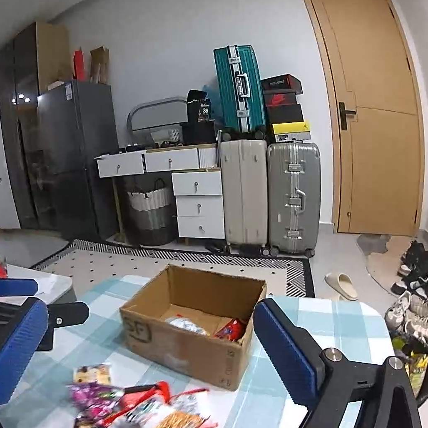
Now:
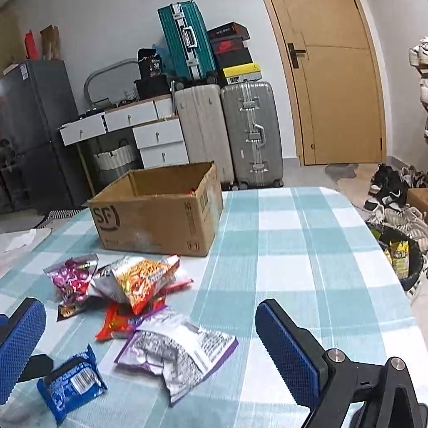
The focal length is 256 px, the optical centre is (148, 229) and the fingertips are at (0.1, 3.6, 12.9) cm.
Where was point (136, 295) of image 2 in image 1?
out of view
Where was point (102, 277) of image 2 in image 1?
[128, 422]
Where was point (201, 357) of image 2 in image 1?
out of view
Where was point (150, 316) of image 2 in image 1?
out of view
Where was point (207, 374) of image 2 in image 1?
out of view
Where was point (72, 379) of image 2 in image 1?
out of view
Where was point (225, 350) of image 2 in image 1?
out of view
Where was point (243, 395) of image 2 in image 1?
out of view
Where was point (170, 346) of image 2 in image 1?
out of view
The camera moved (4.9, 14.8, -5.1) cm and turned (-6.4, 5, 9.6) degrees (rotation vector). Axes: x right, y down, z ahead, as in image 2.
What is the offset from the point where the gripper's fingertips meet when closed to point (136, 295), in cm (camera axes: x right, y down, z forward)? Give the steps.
Same point in image 1: out of view, so can't triangulate
Estimated depth ≈ 28.6 cm
Right of the camera ≈ -1.4 cm
Down from the camera ≈ 7.6 cm
From the fingertips = (right, down, depth) − fingertips = (-1.4, 7.6, 28.6) − (0.1, 3.6, 12.9) = (-1.5, 4.0, 15.7) cm
Between the fingers? no
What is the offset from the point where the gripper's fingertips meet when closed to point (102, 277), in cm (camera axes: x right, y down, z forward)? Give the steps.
Same point in image 1: (128, 422)
Lens distortion: too large to triangulate
Estimated depth ≈ 31.8 cm
Right of the camera ≈ -6.0 cm
Down from the camera ≈ 6.2 cm
From the fingertips = (right, down, depth) − fingertips = (-6.0, 6.2, 31.8) − (0.1, 3.6, 12.9) = (-6.1, 2.6, 18.9) cm
Between the fingers? no
